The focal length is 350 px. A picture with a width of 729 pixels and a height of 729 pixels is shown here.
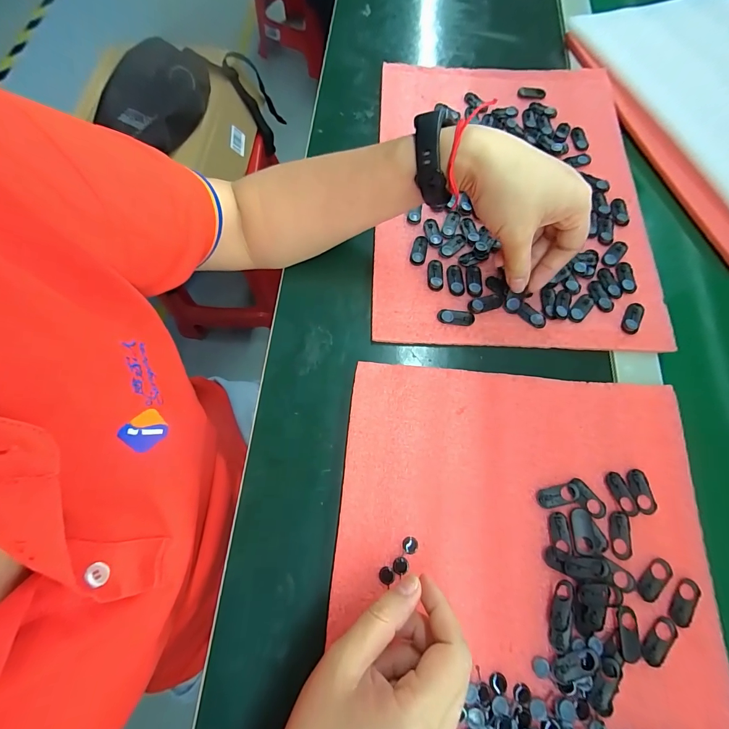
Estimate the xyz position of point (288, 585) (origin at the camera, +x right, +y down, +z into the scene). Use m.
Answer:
(-0.054, 0.158, 0.252)

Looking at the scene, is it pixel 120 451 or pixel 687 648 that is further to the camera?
pixel 687 648

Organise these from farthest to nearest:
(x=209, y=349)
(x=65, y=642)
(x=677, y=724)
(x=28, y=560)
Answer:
(x=209, y=349) > (x=677, y=724) > (x=65, y=642) > (x=28, y=560)

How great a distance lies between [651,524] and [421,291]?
251 mm

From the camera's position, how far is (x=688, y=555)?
9.99 inches

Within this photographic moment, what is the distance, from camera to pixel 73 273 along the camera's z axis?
17.8 cm

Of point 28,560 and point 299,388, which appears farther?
point 299,388

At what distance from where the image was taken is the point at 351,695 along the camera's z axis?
0.572 feet

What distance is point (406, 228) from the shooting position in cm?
34.7

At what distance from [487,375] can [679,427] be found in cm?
15.3

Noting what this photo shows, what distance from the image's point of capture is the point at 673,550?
0.834 ft

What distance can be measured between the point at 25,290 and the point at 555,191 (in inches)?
11.97

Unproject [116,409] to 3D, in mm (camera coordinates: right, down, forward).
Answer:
(-139, 25, 198)

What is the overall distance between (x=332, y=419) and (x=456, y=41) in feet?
1.672

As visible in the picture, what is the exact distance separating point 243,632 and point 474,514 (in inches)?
7.12

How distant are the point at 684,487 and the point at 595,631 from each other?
12.6 centimetres

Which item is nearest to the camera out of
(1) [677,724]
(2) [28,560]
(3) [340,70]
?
(2) [28,560]

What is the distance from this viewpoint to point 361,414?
0.283m

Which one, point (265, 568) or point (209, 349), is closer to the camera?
point (265, 568)

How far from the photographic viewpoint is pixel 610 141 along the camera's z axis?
1.300 ft

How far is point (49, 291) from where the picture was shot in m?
0.169

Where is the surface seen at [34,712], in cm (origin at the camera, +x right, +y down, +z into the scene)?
(-14.6, 15.4, 15.7)

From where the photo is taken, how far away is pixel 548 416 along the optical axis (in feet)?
0.938
